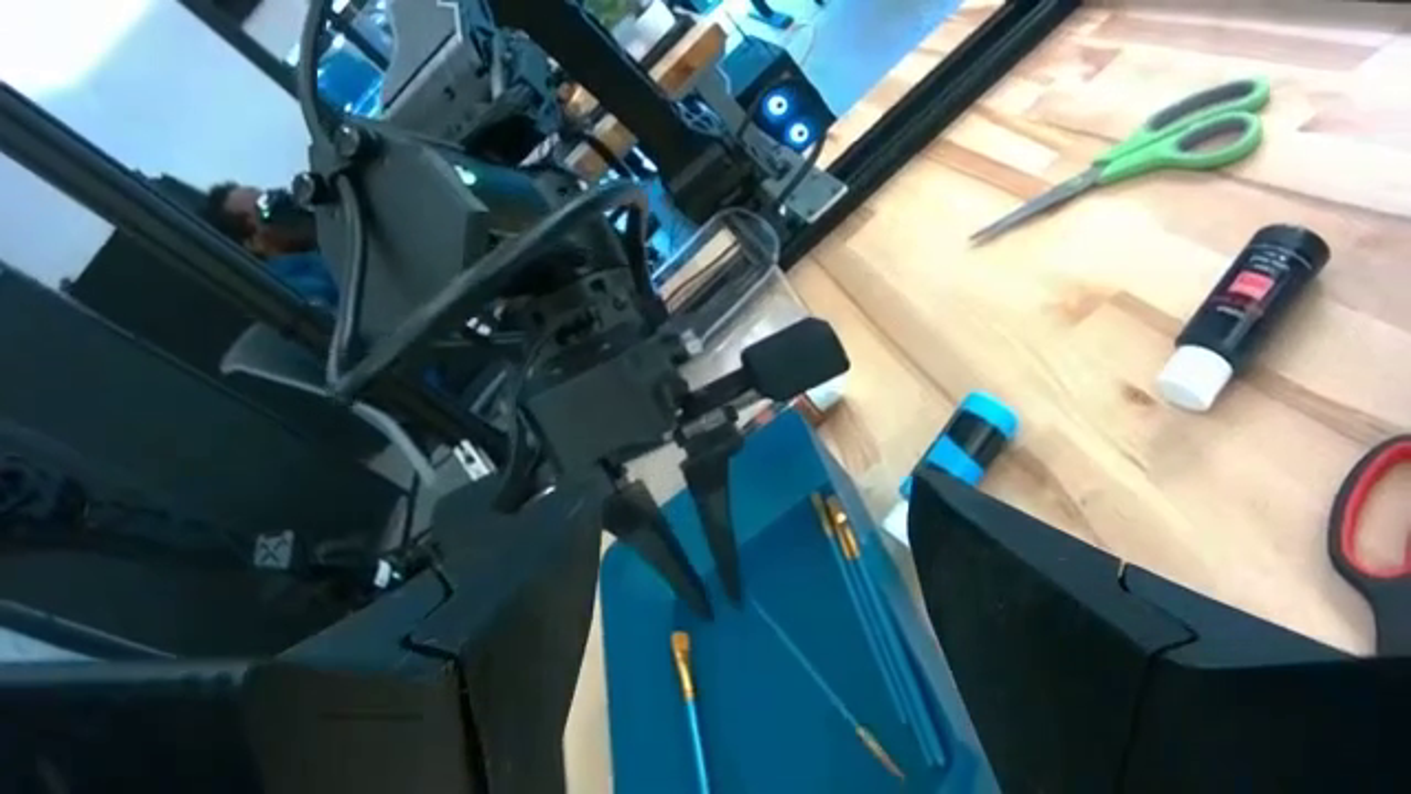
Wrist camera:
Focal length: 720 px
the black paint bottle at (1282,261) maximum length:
103 millimetres
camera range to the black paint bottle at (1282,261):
348 millimetres
